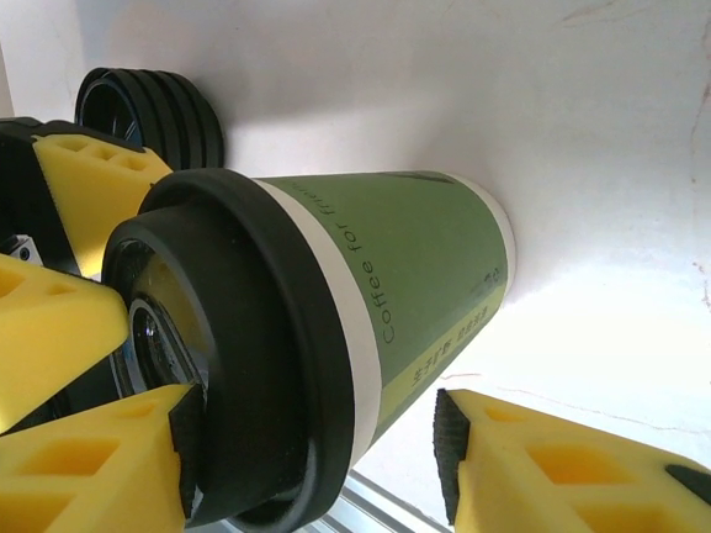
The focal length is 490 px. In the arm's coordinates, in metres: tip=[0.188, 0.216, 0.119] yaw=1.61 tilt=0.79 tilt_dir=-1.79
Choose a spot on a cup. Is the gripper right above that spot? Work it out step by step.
Cup: pixel (415, 274)
Where the gripper would land: (321, 410)
Error right in the image ≈ -0.003 m
Error up in the image ≈ 0.017 m
Image right, in the arm's axes = (cos(yaw), sin(yaw)) = (cos(1.61), sin(1.61)) = (-0.039, 0.999)
Image up, in the arm's axes = (-sin(yaw), cos(yaw)) = (-0.999, -0.039)
Move = error right × image right + error up × image up = -0.003 × (-0.039, 0.999) + 0.017 × (-0.999, -0.039) = (-0.017, -0.004) m
New position = tip + move = (0.188, 0.216) + (-0.017, -0.004) = (0.171, 0.212) m
Distance to move = √((-0.017)² + (-0.004)²) = 0.017 m
Lined up (within 0.02 m)? 0.017 < 0.02, so yes
